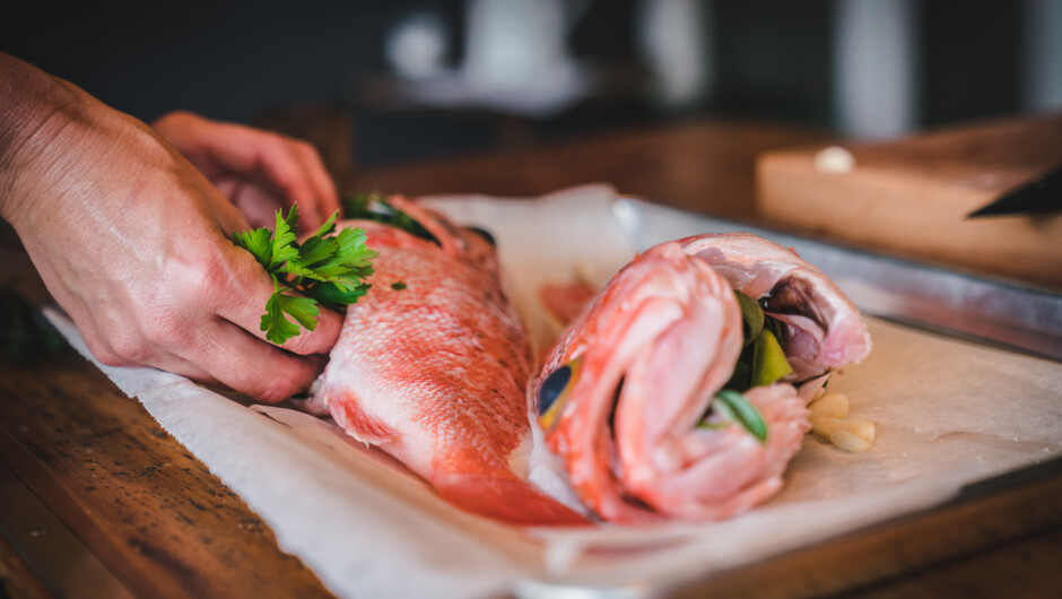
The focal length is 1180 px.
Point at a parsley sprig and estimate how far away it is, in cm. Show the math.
Position in the image: (307, 271)
Edges: (266, 302), (364, 244)
Span in pixels = √((364 − 266)² + (302 − 244)²) = 114 px
Actual span ≈ 4.5 cm
Distance = focal length × actual span ÷ span in pixels = 1180 × 4.5 ÷ 114 = 46.6 cm
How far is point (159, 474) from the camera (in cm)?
44.7
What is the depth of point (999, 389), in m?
0.46
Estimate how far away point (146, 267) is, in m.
0.45
